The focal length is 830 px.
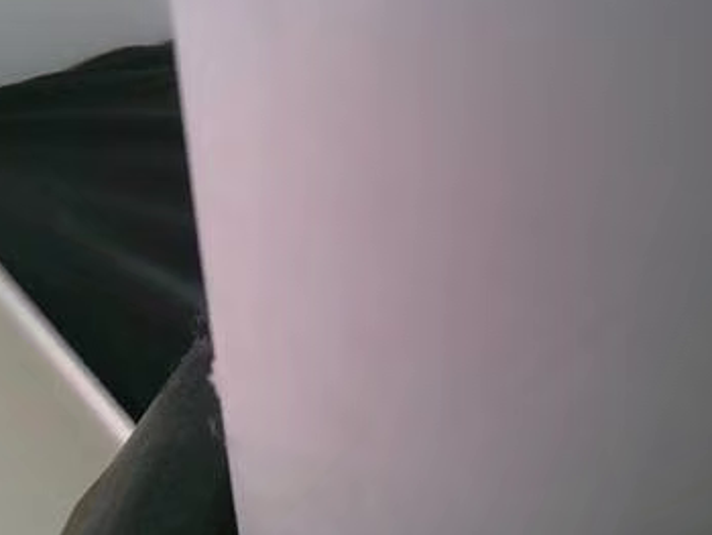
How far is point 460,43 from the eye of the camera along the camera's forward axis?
1.76 inches

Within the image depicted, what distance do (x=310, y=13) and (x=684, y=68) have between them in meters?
0.02

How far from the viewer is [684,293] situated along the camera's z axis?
5.0cm

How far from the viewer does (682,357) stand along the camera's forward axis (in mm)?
52

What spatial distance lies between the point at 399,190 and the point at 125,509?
33 millimetres

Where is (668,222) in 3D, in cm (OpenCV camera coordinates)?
(1.8, -0.3, 4.8)

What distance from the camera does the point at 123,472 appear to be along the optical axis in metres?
0.07

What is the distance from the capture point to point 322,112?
50mm

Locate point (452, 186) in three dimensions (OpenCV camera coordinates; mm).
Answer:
(6, -5, 48)

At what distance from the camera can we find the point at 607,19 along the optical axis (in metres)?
0.04

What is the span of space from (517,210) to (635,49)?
0.01 m

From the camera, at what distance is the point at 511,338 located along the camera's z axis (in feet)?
0.17

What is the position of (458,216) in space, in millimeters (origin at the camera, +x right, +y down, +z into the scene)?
(6, -3, 49)

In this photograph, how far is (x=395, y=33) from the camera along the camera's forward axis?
46 millimetres

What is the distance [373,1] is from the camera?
0.05m
